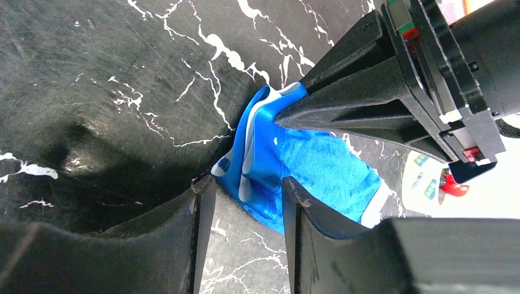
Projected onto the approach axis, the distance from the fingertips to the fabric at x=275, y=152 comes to 2.6 cm.
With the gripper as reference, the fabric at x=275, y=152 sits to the right.
